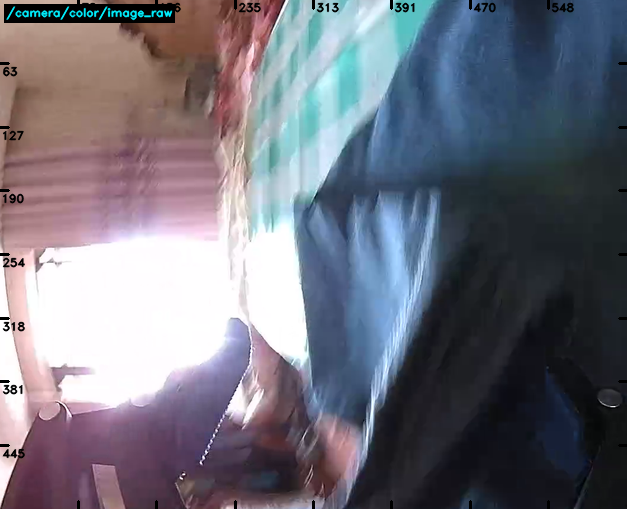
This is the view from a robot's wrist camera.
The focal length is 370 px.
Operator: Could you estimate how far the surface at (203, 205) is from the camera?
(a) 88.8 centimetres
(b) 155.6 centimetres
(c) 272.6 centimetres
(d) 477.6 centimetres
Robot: (c) 272.6 centimetres
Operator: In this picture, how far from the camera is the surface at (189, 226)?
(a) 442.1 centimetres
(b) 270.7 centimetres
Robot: (b) 270.7 centimetres
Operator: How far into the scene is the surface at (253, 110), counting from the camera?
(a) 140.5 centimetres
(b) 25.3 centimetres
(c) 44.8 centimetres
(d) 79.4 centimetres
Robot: (d) 79.4 centimetres
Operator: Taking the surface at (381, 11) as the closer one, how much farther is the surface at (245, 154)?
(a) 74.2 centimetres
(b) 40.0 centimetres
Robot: (a) 74.2 centimetres
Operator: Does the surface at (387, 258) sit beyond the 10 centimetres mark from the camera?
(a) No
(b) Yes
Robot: (b) Yes
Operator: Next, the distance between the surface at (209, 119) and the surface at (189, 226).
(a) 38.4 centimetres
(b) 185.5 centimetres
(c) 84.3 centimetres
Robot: (c) 84.3 centimetres
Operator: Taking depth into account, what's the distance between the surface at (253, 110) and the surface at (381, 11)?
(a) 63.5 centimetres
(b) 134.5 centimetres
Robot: (a) 63.5 centimetres
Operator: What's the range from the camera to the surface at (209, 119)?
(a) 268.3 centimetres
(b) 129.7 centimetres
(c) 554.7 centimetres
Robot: (a) 268.3 centimetres
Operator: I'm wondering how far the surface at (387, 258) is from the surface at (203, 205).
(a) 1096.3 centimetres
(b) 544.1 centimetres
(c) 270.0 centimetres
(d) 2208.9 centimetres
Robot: (c) 270.0 centimetres
